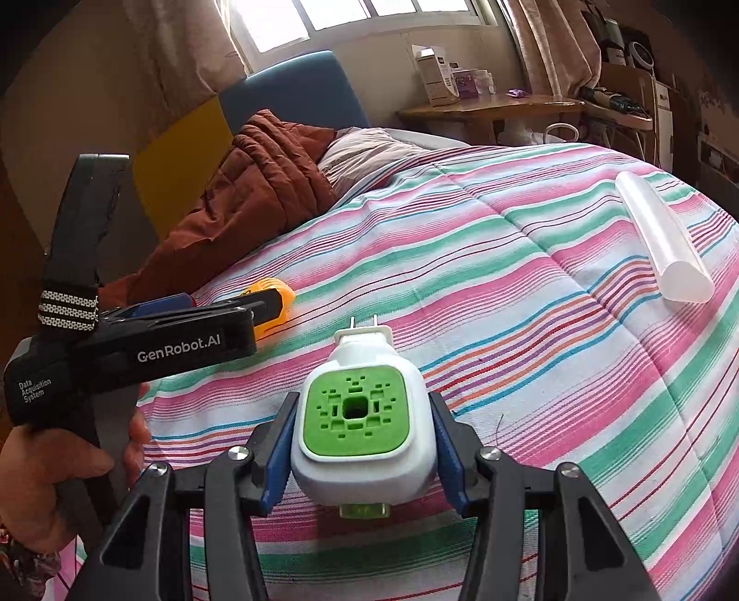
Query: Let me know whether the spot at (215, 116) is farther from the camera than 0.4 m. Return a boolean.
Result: True
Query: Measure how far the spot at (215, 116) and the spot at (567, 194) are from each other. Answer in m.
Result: roughly 0.89 m
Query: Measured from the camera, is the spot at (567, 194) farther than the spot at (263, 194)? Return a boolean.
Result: False
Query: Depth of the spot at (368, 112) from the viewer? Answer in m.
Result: Somewhere near 0.88 m.
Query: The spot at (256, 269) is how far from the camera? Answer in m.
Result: Looks like 0.28 m.
